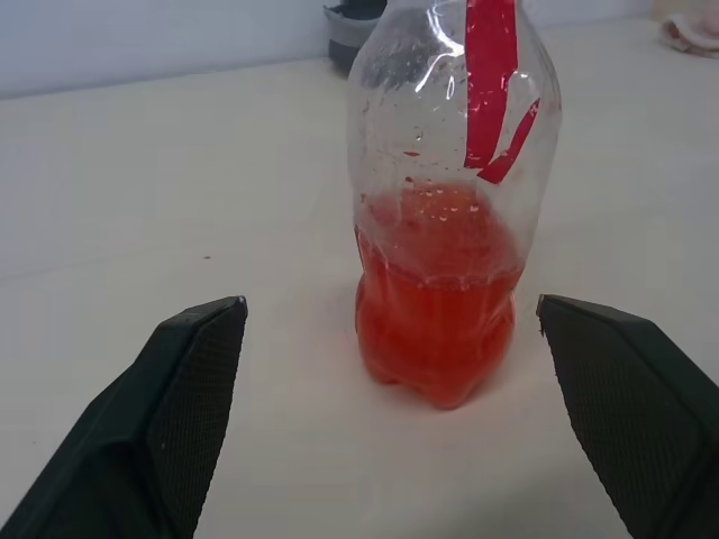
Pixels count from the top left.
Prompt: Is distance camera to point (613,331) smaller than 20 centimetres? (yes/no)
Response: Yes

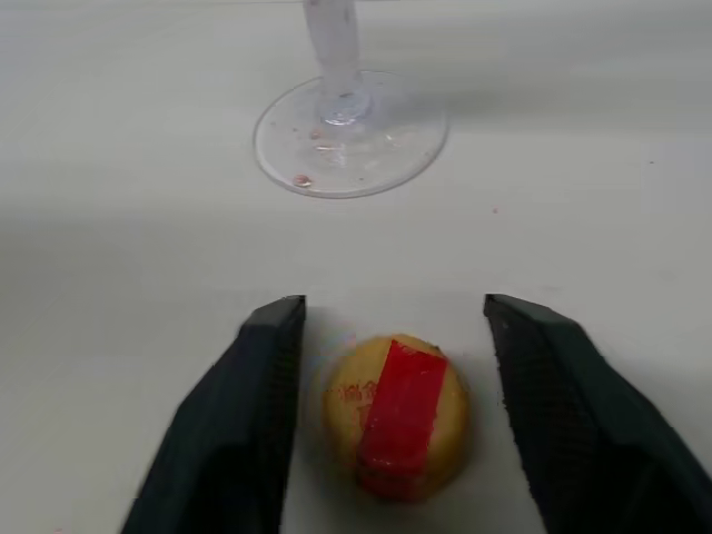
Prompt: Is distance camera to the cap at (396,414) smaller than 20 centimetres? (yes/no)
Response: Yes

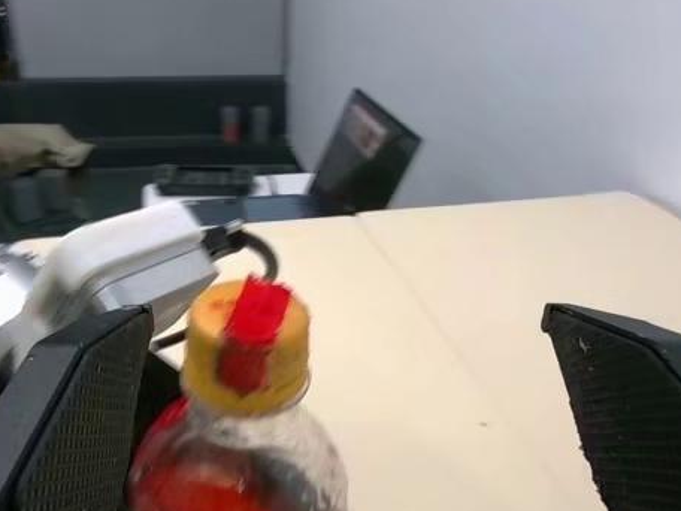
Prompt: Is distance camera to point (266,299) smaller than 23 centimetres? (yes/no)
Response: Yes

